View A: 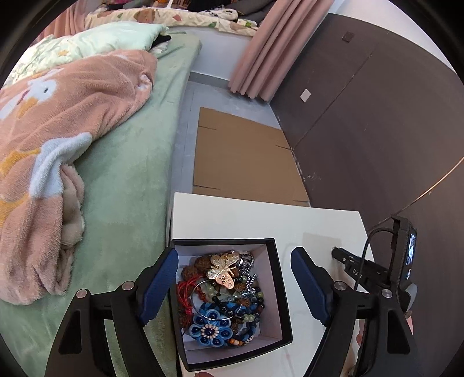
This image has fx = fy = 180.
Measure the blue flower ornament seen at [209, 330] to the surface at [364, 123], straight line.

I'd say 39.3 inches.

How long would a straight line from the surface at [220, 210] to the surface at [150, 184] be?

Estimated: 4.1 inches.

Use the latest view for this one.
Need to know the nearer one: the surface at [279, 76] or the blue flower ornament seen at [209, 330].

The blue flower ornament seen at [209, 330] is the nearer one.

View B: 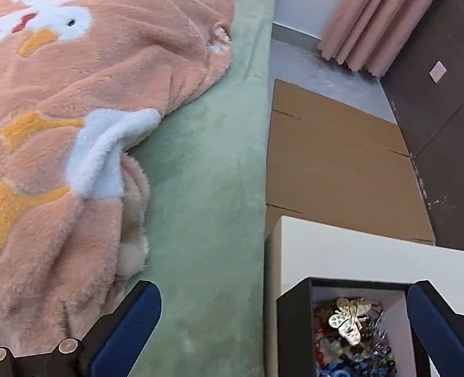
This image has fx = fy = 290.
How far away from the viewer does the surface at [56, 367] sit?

Roughly 2.3 inches.

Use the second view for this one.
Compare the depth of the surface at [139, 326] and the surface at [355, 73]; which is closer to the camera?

The nearer one is the surface at [139, 326].

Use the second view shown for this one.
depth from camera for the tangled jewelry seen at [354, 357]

7.1 inches from the camera.

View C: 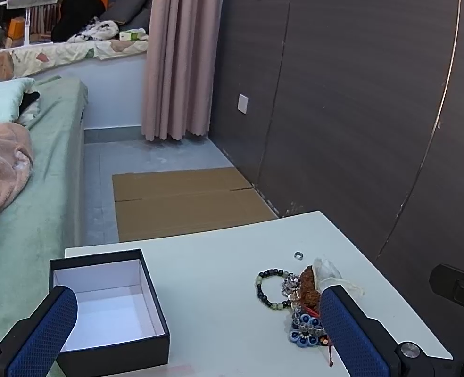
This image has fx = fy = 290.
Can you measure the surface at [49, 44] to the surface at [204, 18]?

36.3 inches or so.

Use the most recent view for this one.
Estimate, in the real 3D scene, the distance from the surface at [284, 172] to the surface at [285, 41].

Close to 22.3 inches.

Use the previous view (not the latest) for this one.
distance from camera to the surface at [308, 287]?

Roughly 6.9 inches from the viewpoint.

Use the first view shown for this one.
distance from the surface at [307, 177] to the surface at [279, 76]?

Roughly 36.1 inches.

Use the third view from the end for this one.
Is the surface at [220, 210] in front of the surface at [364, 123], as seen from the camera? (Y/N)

Y

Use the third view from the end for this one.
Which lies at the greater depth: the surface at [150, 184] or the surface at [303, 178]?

The surface at [303, 178] is the farther one.

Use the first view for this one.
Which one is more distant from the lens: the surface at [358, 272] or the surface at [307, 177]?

Looks like the surface at [307, 177].

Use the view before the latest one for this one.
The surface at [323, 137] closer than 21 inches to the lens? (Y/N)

N

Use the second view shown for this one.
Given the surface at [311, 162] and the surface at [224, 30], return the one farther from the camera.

My answer is the surface at [311, 162].

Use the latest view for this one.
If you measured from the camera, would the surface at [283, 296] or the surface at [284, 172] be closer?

Going with the surface at [283, 296].

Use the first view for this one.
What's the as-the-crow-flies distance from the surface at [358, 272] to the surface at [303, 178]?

About 38.5 inches apart.

